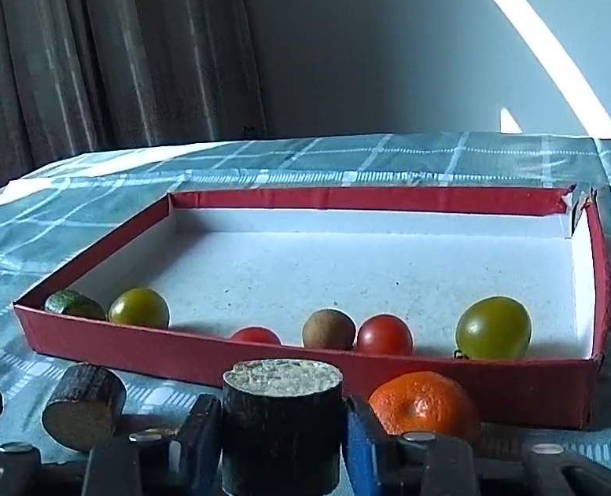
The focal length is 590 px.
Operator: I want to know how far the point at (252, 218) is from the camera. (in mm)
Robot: 452 mm.
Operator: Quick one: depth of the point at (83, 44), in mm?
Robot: 1071 mm.
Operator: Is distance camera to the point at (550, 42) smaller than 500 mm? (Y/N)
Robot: N.
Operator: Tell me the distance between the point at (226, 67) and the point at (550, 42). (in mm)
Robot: 787 mm.
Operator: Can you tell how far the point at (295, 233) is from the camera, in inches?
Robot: 17.3 in.
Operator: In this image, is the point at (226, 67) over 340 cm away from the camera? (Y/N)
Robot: N.
